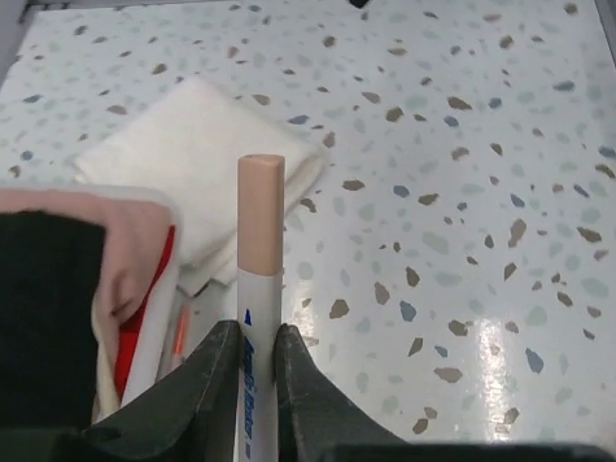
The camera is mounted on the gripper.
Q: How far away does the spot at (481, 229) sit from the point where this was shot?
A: 45.8 cm
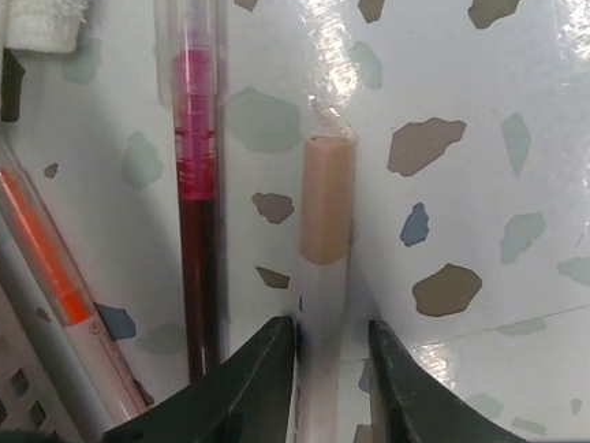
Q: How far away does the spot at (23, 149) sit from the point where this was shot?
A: 15.2 cm
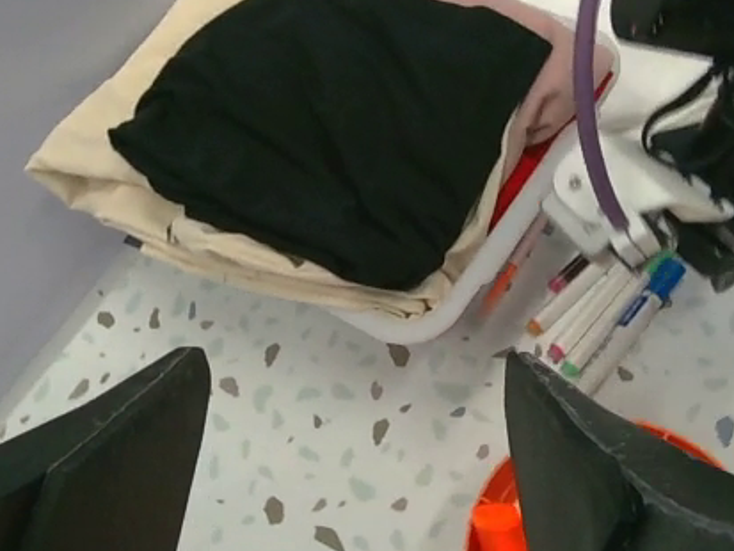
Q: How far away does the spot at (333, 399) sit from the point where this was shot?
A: 51.4 cm
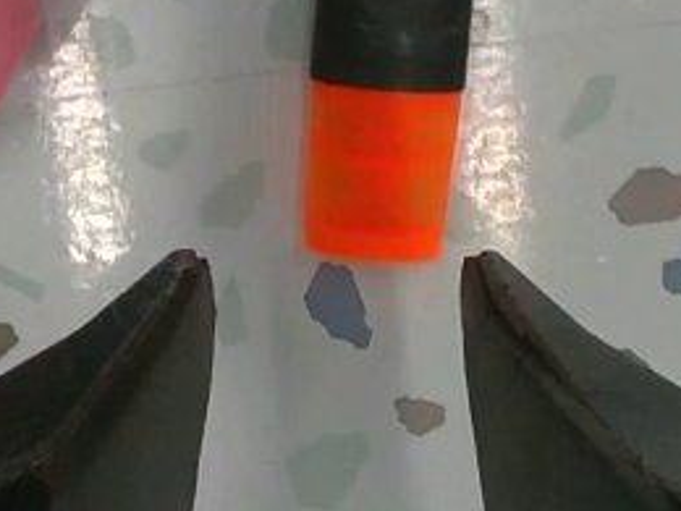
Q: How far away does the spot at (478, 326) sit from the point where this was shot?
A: 14.2 cm
